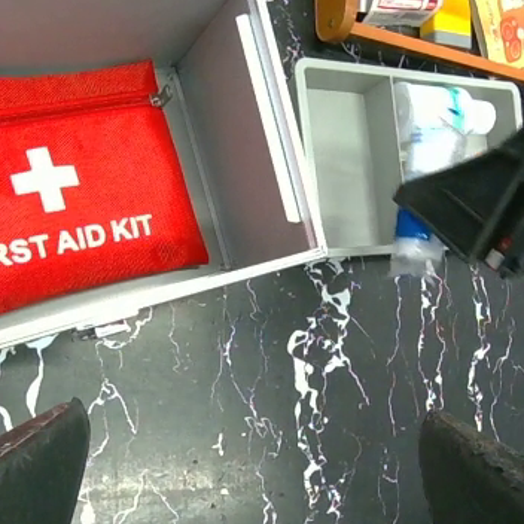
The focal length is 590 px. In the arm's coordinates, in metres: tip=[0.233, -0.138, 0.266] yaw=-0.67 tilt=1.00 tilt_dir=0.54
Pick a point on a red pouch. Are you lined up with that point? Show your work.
Red pouch: at (5, 194)
Where the gripper would land, going straight down: (67, 387)
Gap right in the picture ≈ -0.042 m
Gap up in the picture ≈ 0.108 m
Picture right, in the arm's axes = (cos(yaw), sin(yaw)) = (cos(-0.67), sin(-0.67)) = (0.784, -0.621)
Picture up, in the arm's axes = (-sin(yaw), cos(yaw)) = (0.621, 0.784)
Move = gap right × picture right + gap up × picture up = -0.042 × (0.784, -0.621) + 0.108 × (0.621, 0.784) = (0.034, 0.111) m
Target = tip + move = (0.233, -0.138) + (0.034, 0.111) = (0.267, -0.027) m
Distance to move = √(0.034² + 0.111²) = 0.116 m
Lined up (within 0.02 m)? 0.116 ≥ 0.02, so no
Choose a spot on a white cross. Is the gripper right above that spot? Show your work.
White cross: at (45, 179)
Where the gripper would land, going straight down: (67, 387)
Gap right in the picture ≈ -0.022 m
Gap up in the picture ≈ 0.119 m
Picture right, in the arm's axes = (cos(yaw), sin(yaw)) = (cos(-0.67), sin(-0.67)) = (0.784, -0.621)
Picture up, in the arm's axes = (-sin(yaw), cos(yaw)) = (0.621, 0.784)
Move = gap right × picture right + gap up × picture up = -0.022 × (0.784, -0.621) + 0.119 × (0.621, 0.784) = (0.057, 0.107) m
Target = tip + move = (0.233, -0.138) + (0.057, 0.107) = (0.290, -0.031) m
Distance to move = √(0.057² + 0.107²) = 0.121 m
Lined up (within 0.02 m)? 0.121 ≥ 0.02, so no
